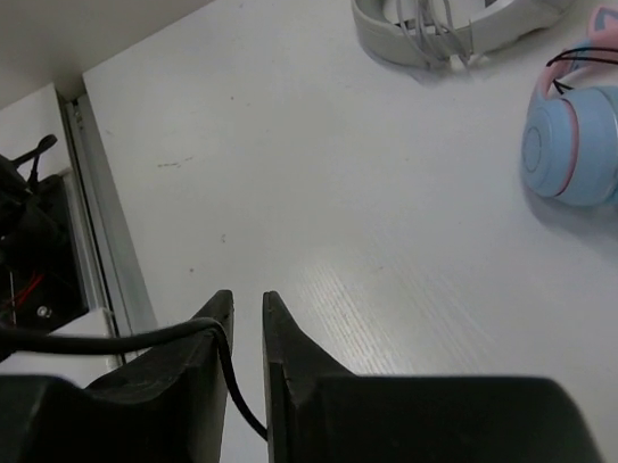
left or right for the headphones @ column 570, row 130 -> To grasp the headphones @ column 570, row 130, the jaws have to slide right.
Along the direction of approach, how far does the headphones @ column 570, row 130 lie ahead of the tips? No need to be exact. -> Counting only the direction the gripper points, the headphones @ column 570, row 130 are ahead of the jaw tips by 159mm.
